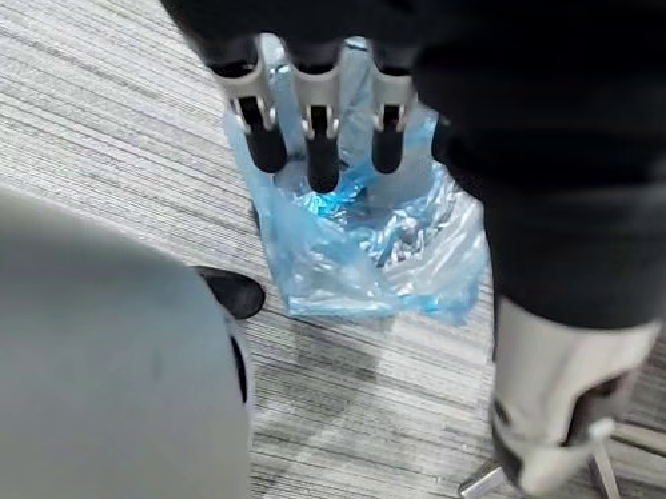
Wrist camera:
Give me the difference in range between pixel column 370, row 480 and pixel column 40, row 335, the first being farther. Say it as you would aloud. -> forty-six centimetres
Could you estimate how far pixel column 523, row 368 is from the camera? Say it as you would aloud. -> six centimetres
Q: distance between pixel column 175, row 284 and pixel column 522, row 258? Say it as you would aloud. -> twelve centimetres
